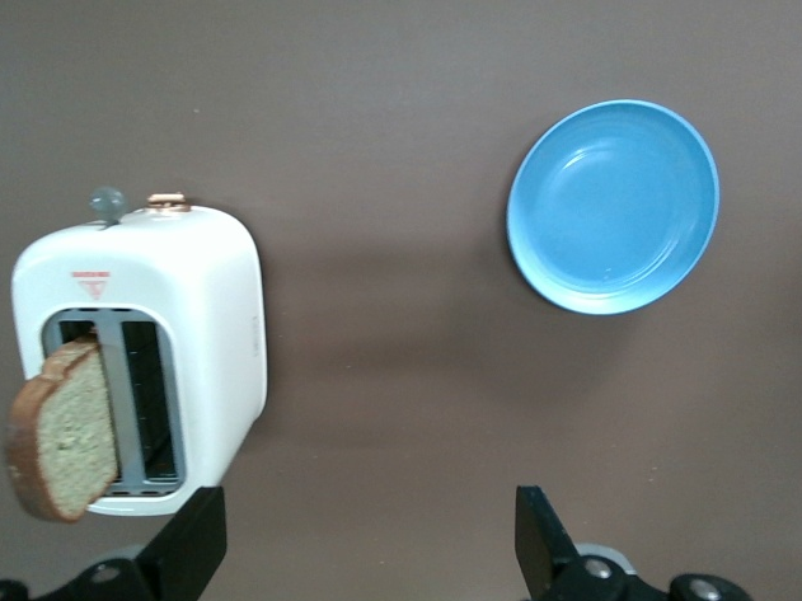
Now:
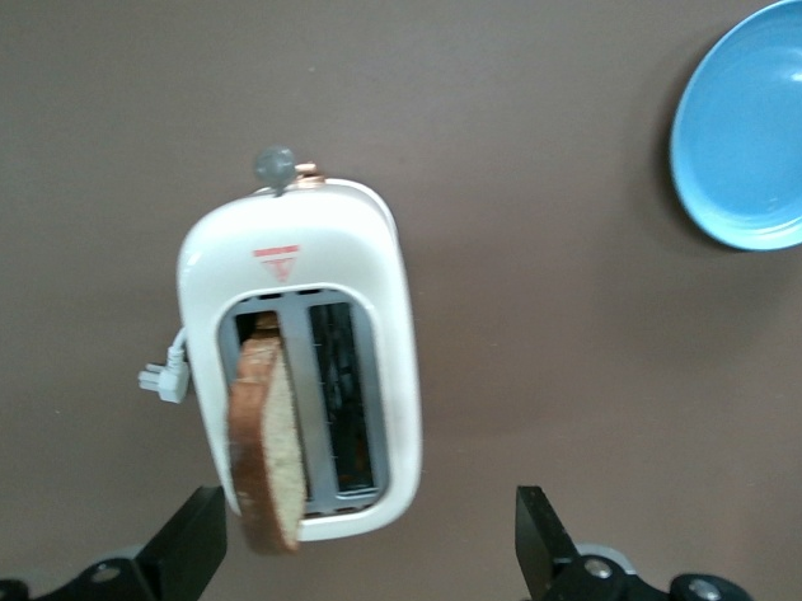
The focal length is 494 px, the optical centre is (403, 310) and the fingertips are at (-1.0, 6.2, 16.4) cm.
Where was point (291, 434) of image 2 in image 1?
[97, 423]
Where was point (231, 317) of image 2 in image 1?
[55, 322]
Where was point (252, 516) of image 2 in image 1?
[21, 487]
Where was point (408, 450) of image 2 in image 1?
[205, 450]
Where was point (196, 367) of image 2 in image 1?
[24, 360]
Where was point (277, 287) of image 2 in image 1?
[92, 303]
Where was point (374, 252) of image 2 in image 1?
[174, 284]
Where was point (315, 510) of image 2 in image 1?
[123, 490]
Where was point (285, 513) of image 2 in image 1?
[64, 489]
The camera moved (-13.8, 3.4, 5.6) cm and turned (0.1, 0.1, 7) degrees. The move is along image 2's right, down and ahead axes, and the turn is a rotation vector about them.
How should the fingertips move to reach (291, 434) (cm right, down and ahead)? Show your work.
In image 1: (97, 423)
Lens distortion: small
With the camera's turn undone = (97, 423) rotated by (-0.1, -0.1, -7) degrees = (112, 461)
Disparity in x = 112 - 291 = -179 px
Pixels from centre = 112 - 403 = -291 px
Depth = (focal length * move right - pixels from centre * move ahead) / disparity = (494 * (-13.8) - (-291) * 5.6) / (-179) = (-6817.2 - (-1629.6)) / (-179) = -5187.6 / (-179) = 29.0 cm
Right of the camera = (x - centre x) * depth / focal length = (291 - 403) * 29.0 / 494 = -6.6 cm
Down from the camera = (y - centre y) * depth / focal length = (434 - 310) * 29.0 / 494 = 7.3 cm
From the fingertips = (right, down, depth) - fingertips = (-6.6, 7.3, 29.0) - (-1.0, 6.2, 16.4) = (-5.6, 1.1, 12.6) cm
Between the fingers? no
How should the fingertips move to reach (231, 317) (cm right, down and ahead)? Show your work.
In image 1: (55, 322)
Lens distortion: small
With the camera's turn undone = (55, 322) rotated by (-0.1, -0.1, -7) degrees = (58, 365)
Disparity in x = 58 - 231 = -173 px
Pixels from centre = 58 - 403 = -345 px
Depth = (focal length * move right - pixels from centre * move ahead) / disparity = (494 * (-13.8) - (-345) * 5.6) / (-173) = (-6817.2 - (-1932)) / (-173) = -4885.2 / (-173) = 28.2 cm
Right of the camera = (x - centre x) * depth / focal length = (231 - 403) * 28.2 / 494 = -9.8 cm
Down from the camera = (y - centre y) * depth / focal length = (317 - 310) * 28.2 / 494 = 0.4 cm
From the fingertips = (right, down, depth) - fingertips = (-9.8, 0.4, 28.2) - (-1.0, 6.2, 16.4) = (-8.8, -5.8, 11.8) cm
Between the fingers? no
